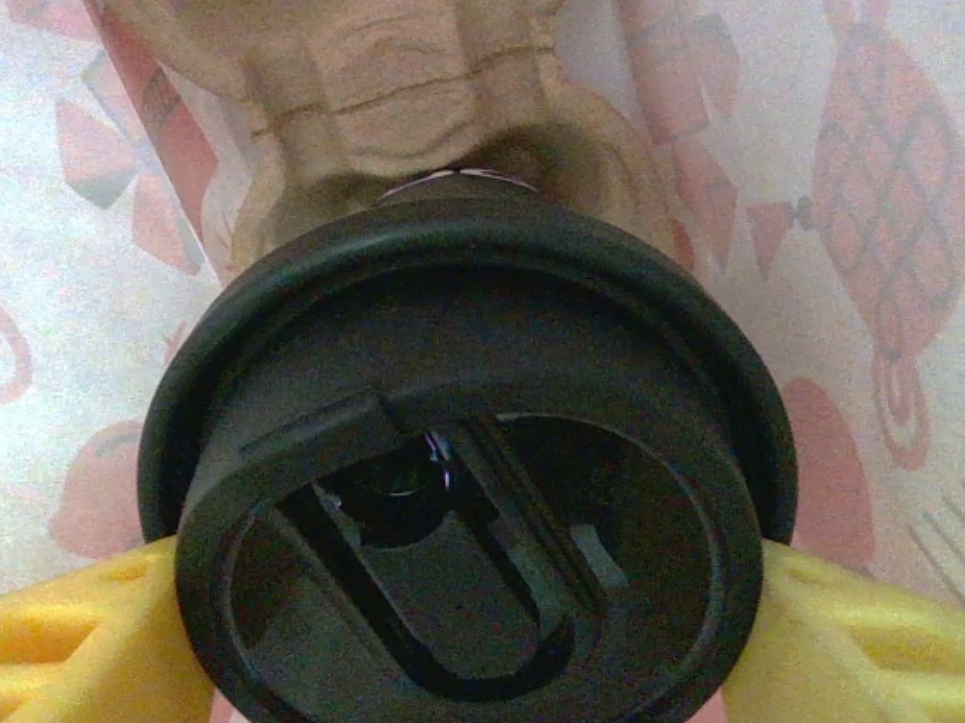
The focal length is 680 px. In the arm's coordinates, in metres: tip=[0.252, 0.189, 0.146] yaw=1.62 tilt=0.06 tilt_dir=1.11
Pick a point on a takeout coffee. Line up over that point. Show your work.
Takeout coffee: at (465, 494)
Spot straight below the gripper: (470, 578)
Gap right in the image ≈ -0.001 m
Gap up in the image ≈ 0.018 m
Image right, in the arm's axes = (cos(yaw), sin(yaw)) = (cos(1.62), sin(1.62)) = (-0.049, 0.999)
Image up, in the arm's axes = (-sin(yaw), cos(yaw)) = (-0.999, -0.049)
Move = gap right × image right + gap up × image up = -0.001 × (-0.049, 0.999) + 0.018 × (-0.999, -0.049) = (-0.018, -0.002) m
New position = tip + move = (0.252, 0.189) + (-0.018, -0.002) = (0.234, 0.187) m
Length of the move = √((-0.018)² + (-0.002)²) = 0.018 m
Lined up already (within 0.02 m)? 0.018 < 0.02, so yes
